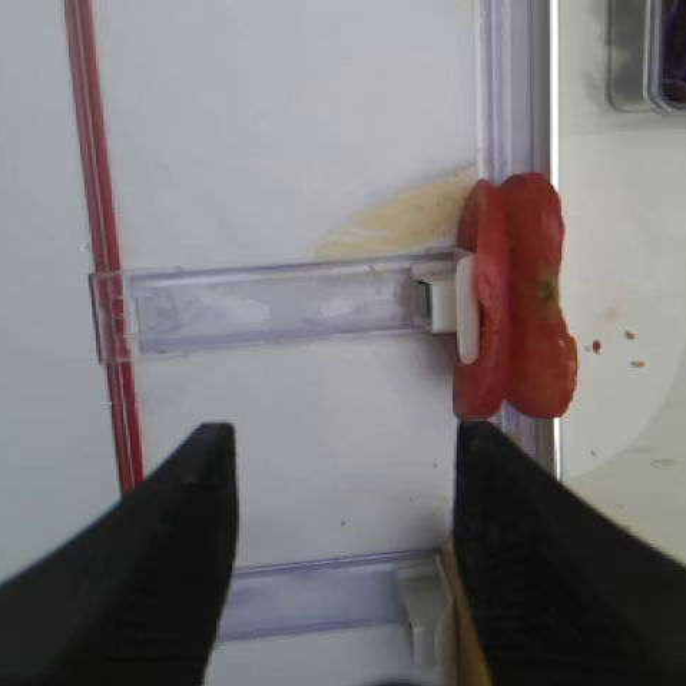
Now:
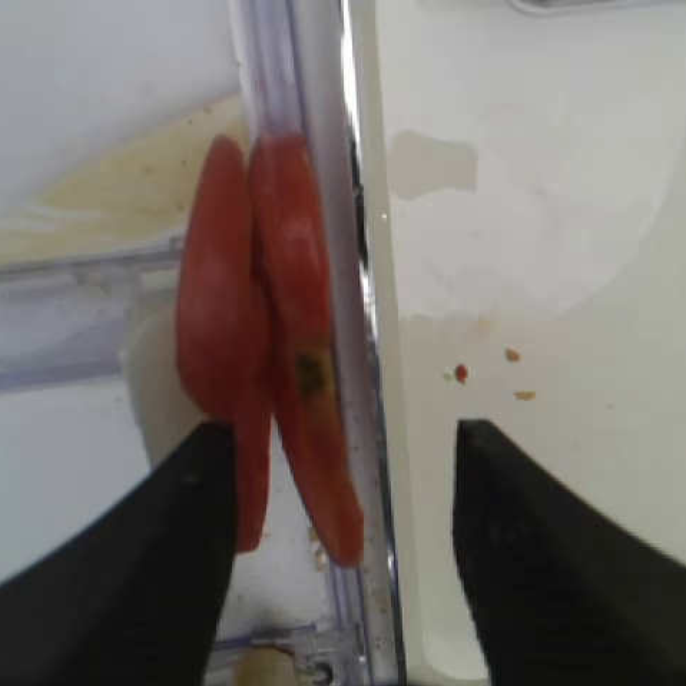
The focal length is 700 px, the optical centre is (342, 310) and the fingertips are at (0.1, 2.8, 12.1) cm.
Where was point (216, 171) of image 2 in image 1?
[489, 192]
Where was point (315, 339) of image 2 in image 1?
[552, 271]
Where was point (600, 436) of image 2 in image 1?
out of view
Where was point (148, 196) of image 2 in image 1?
[415, 223]
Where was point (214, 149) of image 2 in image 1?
[482, 183]
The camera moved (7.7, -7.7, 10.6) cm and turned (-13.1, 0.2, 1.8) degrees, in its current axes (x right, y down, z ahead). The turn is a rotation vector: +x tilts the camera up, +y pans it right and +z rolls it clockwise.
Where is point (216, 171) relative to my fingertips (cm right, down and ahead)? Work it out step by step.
Match in image 1: (489, 192)
Lens distortion: small
Without the rotation = (489, 192) rotated by (13.1, -0.2, -1.8) degrees = (490, 13)
Shift in x = 490 - 216 = 274 px
Pixels from centre = 490 - 342 = 148 px
Depth = (focal length * move right - pixels from centre * move ahead) / shift = (700 * 7.7 - 148 * 10.6) / 274 = (5390 - 1568.8) / 274 = 3821.2 / 274 = 13.9 cm
Right of the camera = (x - centre x) * depth / focal length = (216 - 342) * 13.9 / 700 = -2.5 cm
Down from the camera = (y - centre y) * depth / focal length = (171 - 310) * 13.9 / 700 = -2.8 cm
Offset = (right, down, depth) - fingertips = (-2.5, -2.8, 13.9) - (0.1, 2.8, 12.1) = (-2.6, -5.6, 1.8) cm
Would the fingertips close on that exact spot? no
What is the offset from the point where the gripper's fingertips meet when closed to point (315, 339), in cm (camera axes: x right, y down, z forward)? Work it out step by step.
Match in image 1: (552, 271)
Lens distortion: small
Without the rotation = (552, 271) rotated by (13.1, -0.2, -1.8) degrees = (554, 99)
Shift in y = 99 - 339 = -240 px
Pixels from centre = 99 - 310 = -211 px
Depth = (focal length * move down - pixels from centre * move ahead) / shift = (700 * (-7.7) - (-211) * 10.6) / (-240) = (-5390 - (-2236.6)) / (-240) = -3153.4 / (-240) = 13.1 cm
Right of the camera = (x - centre x) * depth / focal length = (315 - 342) * 13.1 / 700 = -0.5 cm
Down from the camera = (y - centre y) * depth / focal length = (339 - 310) * 13.1 / 700 = 0.5 cm
Offset = (right, down, depth) - fingertips = (-0.5, 0.5, 13.1) - (0.1, 2.8, 12.1) = (-0.6, -2.3, 1.0) cm
Would the fingertips close on that exact spot? no
